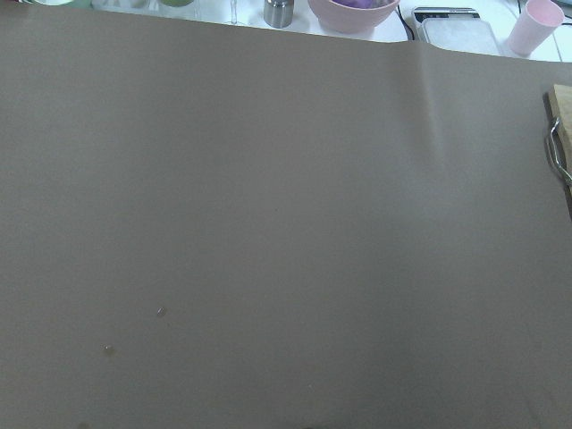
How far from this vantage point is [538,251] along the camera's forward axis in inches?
21.68

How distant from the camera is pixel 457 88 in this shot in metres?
0.652

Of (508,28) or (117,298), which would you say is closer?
(117,298)

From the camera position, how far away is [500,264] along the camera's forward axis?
53.8 centimetres

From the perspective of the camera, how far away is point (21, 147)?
1.775 feet

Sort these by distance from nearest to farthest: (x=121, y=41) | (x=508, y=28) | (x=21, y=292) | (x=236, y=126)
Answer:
(x=21, y=292)
(x=236, y=126)
(x=121, y=41)
(x=508, y=28)

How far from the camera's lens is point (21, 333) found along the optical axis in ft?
1.480

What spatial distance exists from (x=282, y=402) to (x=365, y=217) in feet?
0.810

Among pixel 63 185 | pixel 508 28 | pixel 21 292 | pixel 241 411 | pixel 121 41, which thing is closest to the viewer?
pixel 241 411

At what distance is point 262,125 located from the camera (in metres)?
0.590

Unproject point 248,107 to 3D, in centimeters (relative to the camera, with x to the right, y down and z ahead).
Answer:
(-5.4, -15.8, 60.0)

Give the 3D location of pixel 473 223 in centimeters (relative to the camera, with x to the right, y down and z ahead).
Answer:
(25.1, 0.9, 55.8)

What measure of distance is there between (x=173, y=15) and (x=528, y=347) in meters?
0.713

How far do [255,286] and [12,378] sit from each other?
27.1 cm

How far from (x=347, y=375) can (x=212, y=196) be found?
0.273 m

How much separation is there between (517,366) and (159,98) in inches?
22.78

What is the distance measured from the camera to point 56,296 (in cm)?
47.1

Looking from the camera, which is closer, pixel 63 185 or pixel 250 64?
pixel 63 185

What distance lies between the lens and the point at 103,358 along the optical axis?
44.9 cm

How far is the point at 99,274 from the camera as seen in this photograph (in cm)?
48.5

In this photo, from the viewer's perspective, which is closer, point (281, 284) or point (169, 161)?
point (281, 284)

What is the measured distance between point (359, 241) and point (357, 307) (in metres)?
0.085

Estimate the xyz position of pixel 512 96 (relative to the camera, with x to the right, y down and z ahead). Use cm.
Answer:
(35.7, -19.0, 65.5)
